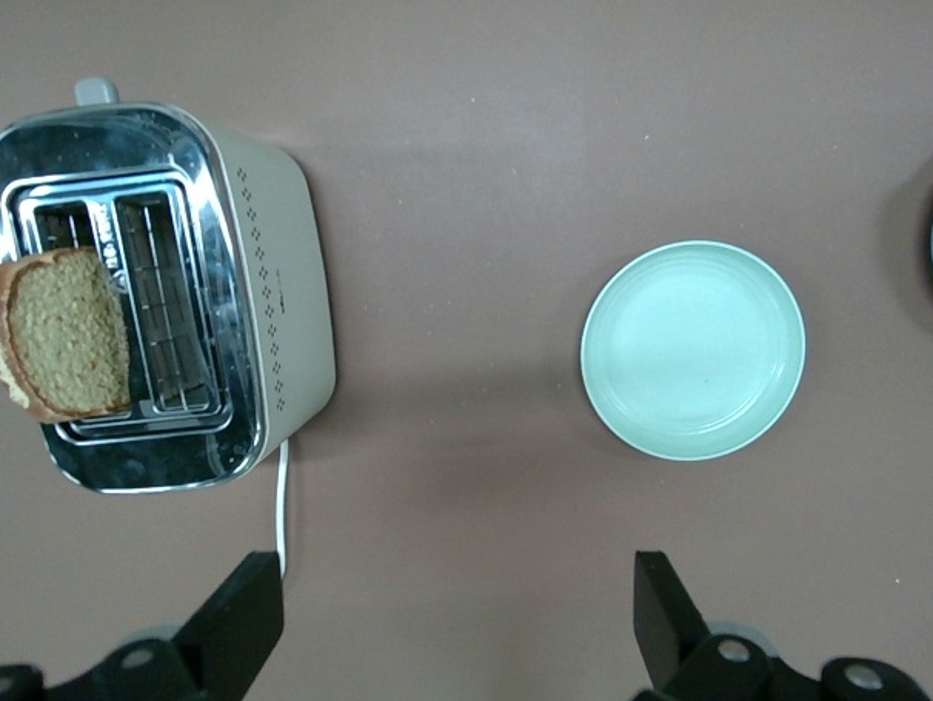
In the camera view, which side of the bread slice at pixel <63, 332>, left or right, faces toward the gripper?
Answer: right
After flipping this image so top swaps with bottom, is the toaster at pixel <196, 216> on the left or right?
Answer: left
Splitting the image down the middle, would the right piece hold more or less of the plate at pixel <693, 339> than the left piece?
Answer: more
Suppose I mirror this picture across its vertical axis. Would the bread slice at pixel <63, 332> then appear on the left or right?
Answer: right
